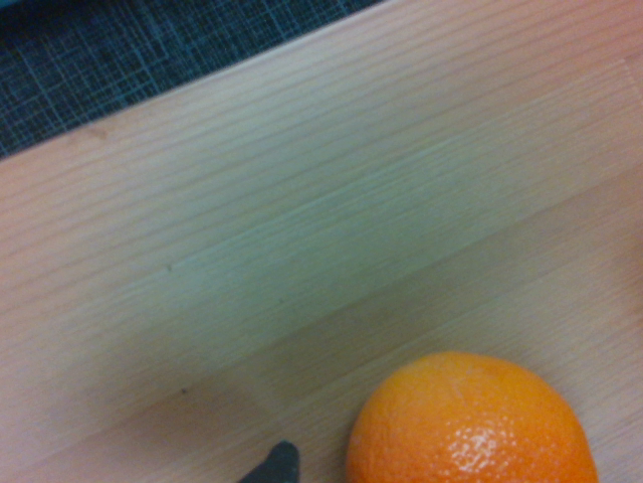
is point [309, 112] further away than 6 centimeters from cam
yep
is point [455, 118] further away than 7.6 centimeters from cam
yep
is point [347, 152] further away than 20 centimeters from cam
nope
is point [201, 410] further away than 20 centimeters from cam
nope
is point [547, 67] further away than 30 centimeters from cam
nope
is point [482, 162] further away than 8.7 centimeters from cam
yep
